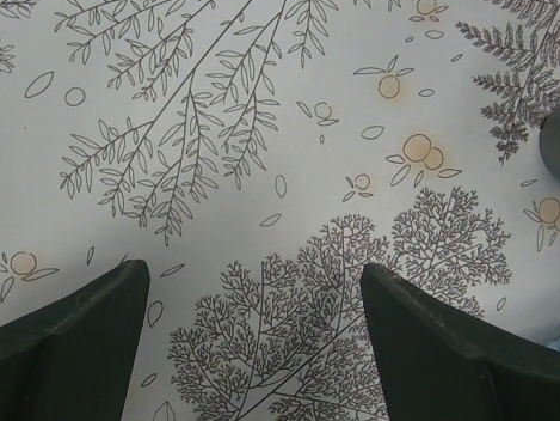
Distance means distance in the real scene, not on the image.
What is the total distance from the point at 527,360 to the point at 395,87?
118 mm

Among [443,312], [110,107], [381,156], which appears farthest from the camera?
[381,156]

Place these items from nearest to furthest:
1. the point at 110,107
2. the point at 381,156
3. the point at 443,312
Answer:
the point at 443,312 < the point at 110,107 < the point at 381,156

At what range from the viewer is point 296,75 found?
0.534 ft

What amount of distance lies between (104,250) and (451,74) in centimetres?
13.8

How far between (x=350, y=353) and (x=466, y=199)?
0.233 ft

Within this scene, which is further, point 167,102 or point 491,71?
point 491,71

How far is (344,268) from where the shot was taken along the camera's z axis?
166mm

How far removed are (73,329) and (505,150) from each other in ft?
0.531

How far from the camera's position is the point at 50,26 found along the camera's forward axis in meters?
0.145

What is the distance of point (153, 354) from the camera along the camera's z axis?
0.152 m

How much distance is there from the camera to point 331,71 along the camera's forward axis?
16.5cm

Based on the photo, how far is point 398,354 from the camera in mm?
114

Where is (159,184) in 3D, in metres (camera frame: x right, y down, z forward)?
(-0.040, -0.008, 0.153)

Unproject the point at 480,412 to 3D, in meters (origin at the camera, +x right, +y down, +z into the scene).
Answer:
(0.031, 0.031, 0.073)

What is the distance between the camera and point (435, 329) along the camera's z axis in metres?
0.092

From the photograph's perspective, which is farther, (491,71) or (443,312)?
(491,71)

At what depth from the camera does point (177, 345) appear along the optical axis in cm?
15.4

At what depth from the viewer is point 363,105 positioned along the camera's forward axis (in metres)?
0.168

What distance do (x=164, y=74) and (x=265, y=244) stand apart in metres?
0.066

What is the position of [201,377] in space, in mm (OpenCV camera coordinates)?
(-26, 56, 155)

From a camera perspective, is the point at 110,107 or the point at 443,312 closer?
the point at 443,312
